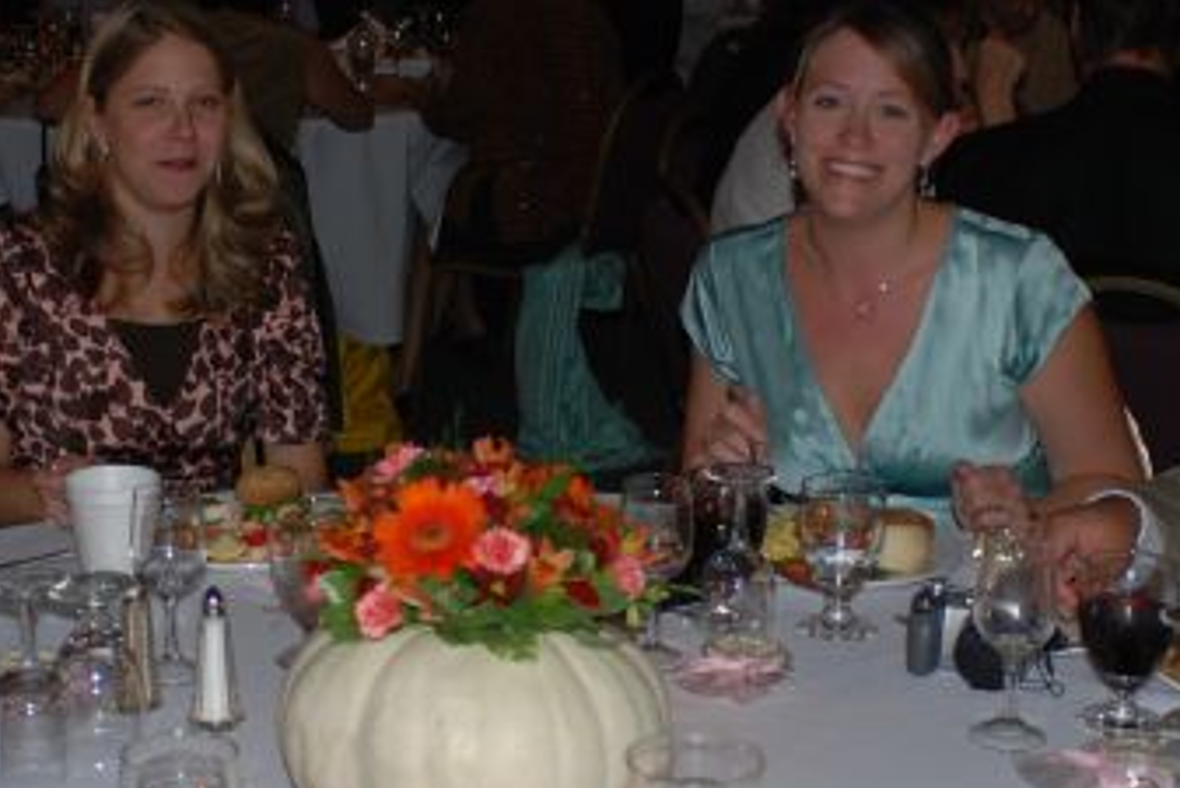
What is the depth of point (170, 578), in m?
2.332
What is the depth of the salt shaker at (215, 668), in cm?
205.5
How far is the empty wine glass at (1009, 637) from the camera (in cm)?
210.9
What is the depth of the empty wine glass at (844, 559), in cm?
236.9
